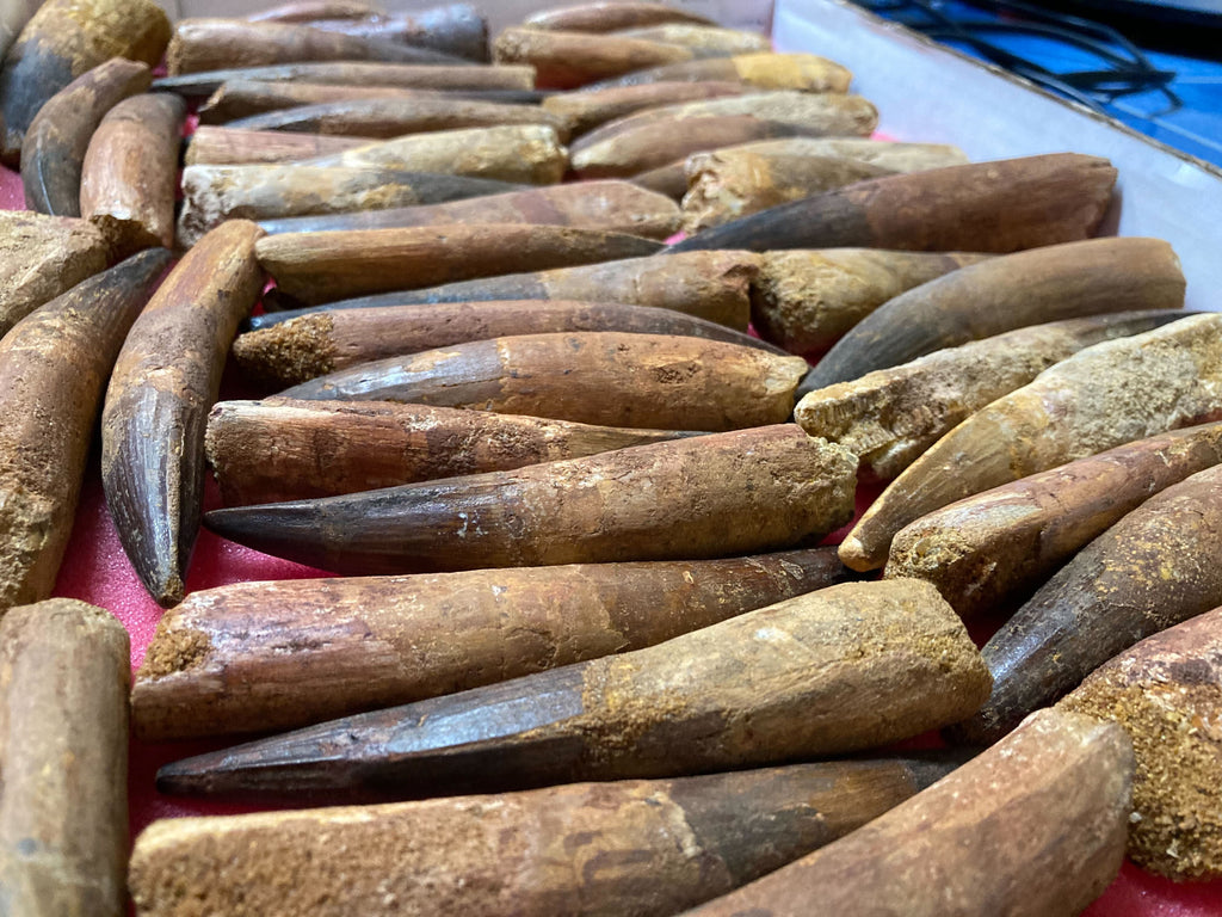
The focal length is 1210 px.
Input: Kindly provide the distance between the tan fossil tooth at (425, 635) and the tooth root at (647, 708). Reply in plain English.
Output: The tooth root at (647, 708) lies at a distance from the tan fossil tooth at (425, 635) of about 0.025 m.
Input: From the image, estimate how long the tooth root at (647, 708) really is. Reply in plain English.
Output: From one end to the other, the tooth root at (647, 708) is roughly 0.084 m.
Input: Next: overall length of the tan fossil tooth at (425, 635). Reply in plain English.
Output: In real life, the tan fossil tooth at (425, 635) is about 0.076 m long.
